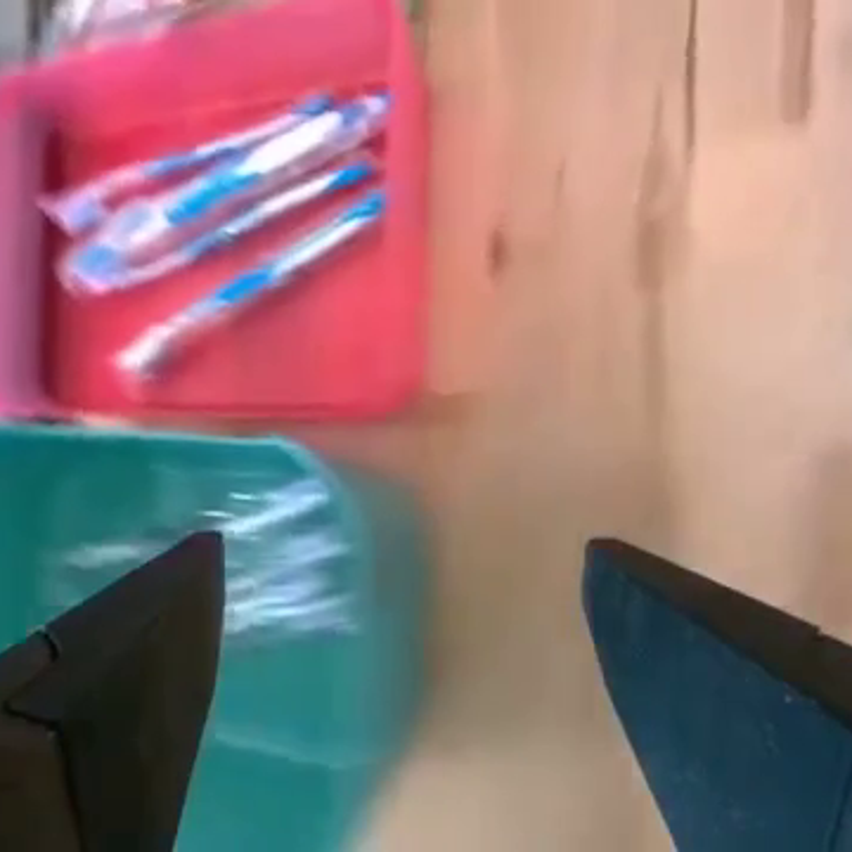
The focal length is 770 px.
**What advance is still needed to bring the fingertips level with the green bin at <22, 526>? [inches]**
12.0 in

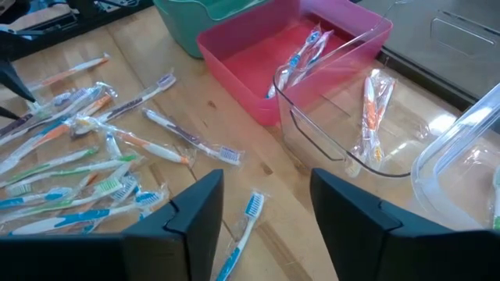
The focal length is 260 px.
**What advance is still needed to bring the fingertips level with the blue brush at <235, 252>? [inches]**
4.6 in

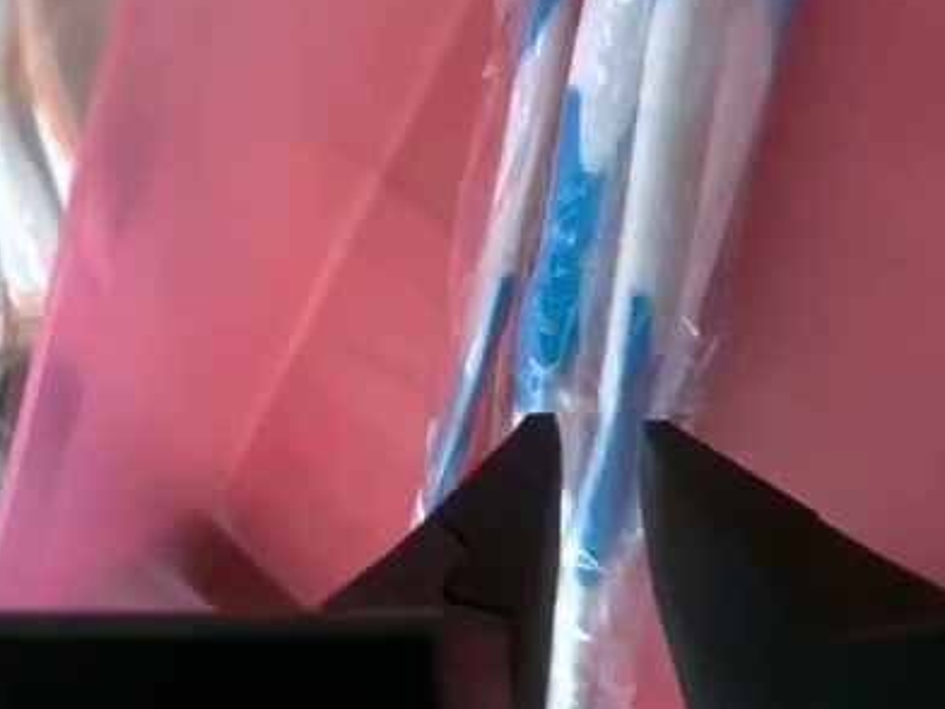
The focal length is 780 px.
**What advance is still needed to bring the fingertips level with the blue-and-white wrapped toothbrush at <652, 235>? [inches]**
0.6 in

